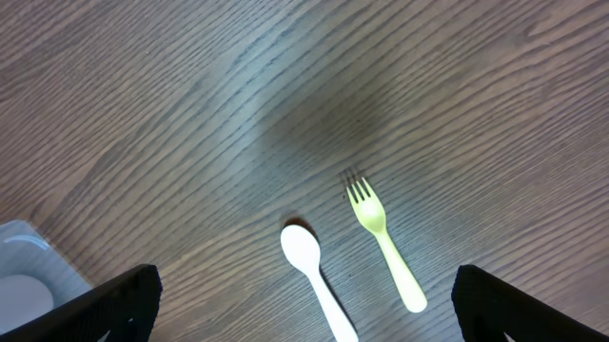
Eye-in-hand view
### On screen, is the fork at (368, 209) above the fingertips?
yes

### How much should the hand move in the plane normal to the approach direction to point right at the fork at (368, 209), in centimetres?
6.0 centimetres to the right, 7.9 centimetres down

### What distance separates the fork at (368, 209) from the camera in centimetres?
around 28.1 centimetres

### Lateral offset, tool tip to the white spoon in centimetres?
0.4 centimetres to the left

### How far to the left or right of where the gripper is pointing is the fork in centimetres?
6.0 centimetres to the right

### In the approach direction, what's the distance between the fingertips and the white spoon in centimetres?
around 16.5 centimetres

